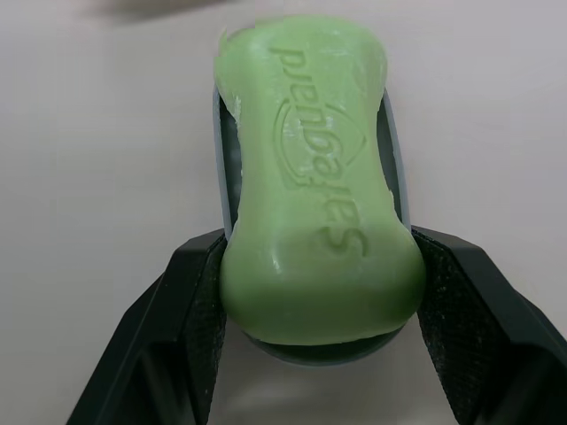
The grey oval tray at pixel (391, 156): less than 8 inches from camera? Format: JSON
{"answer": true}
Please give distance of the surface at (259, 280) from the grey oval tray at pixel (391, 156). (in inches) No need to be exact. Format: JSON
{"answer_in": 2}
For this image, is the soap at pixel (314, 230) less than 1 inch away from the camera? Format: JSON
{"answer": false}
